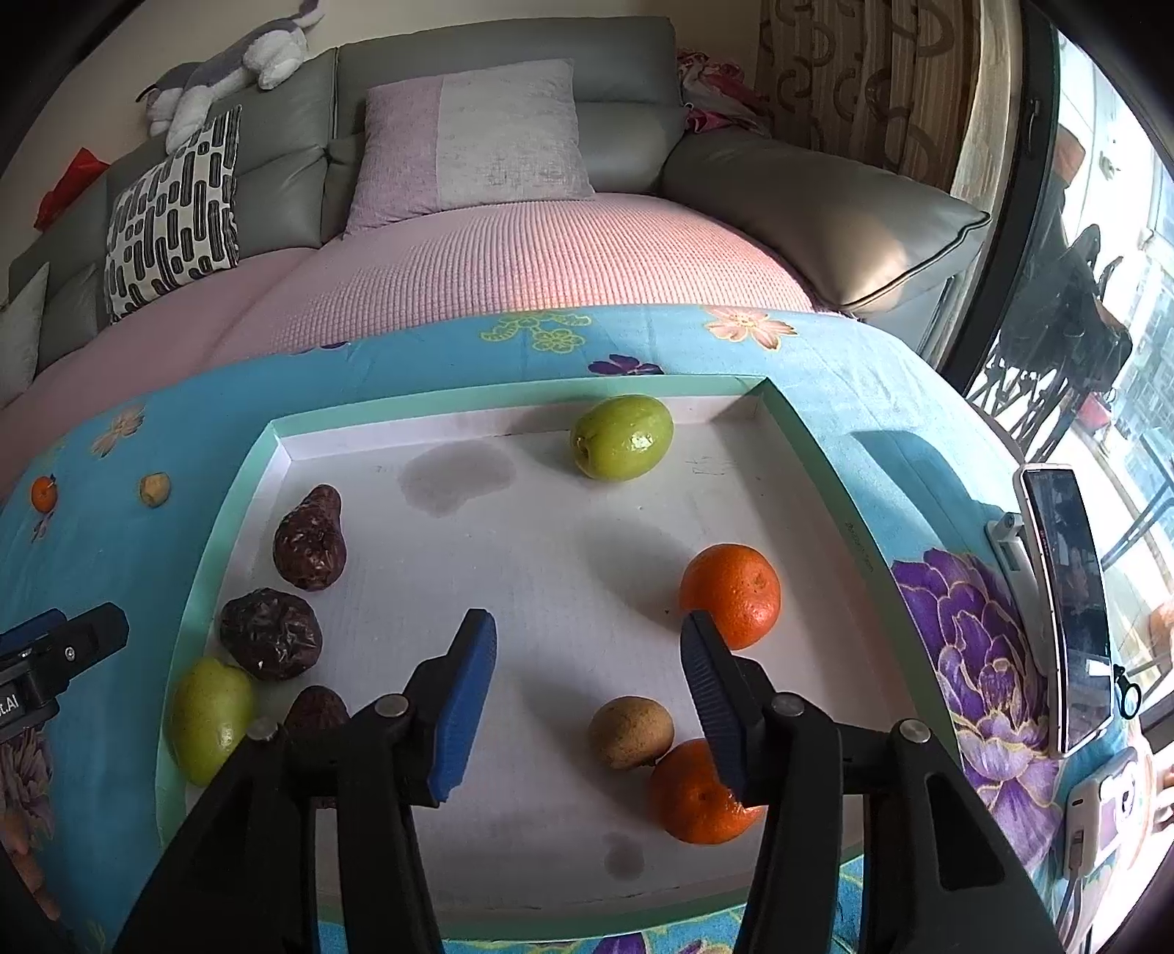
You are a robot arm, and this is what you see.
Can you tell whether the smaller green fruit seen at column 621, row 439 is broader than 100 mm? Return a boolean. false
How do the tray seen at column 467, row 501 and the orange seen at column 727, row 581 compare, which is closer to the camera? orange
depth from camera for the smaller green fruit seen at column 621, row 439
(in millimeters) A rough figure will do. 196
